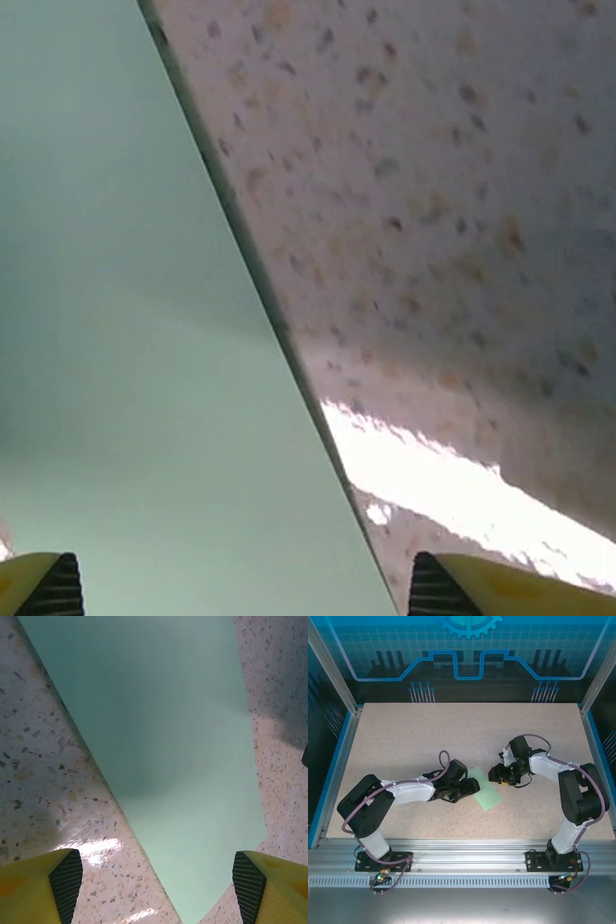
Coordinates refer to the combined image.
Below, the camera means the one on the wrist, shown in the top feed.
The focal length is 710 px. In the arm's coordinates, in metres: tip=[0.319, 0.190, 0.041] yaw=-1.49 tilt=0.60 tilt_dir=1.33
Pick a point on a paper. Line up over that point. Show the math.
Paper: pixel (108, 391)
Where the gripper would land: (356, 479)
Gap right in the image ≈ -0.057 m
Gap up in the image ≈ 0.004 m
Image right, in the arm's axes = (cos(yaw), sin(yaw)) = (cos(-1.49), sin(-1.49)) = (0.081, -0.997)
Image up, in the arm's axes = (-sin(yaw), cos(yaw)) = (0.997, 0.081)
Move = gap right × image right + gap up × image up = -0.057 × (0.081, -0.997) + 0.004 × (0.997, 0.081) = (-0.001, 0.057) m
New position = tip + move = (0.319, 0.190) + (-0.001, 0.057) = (0.318, 0.247) m
Length of the move = √((-0.001)² + 0.057²) = 0.057 m
Already lined up (within 0.02 m)? 0.057 ≥ 0.02, so no
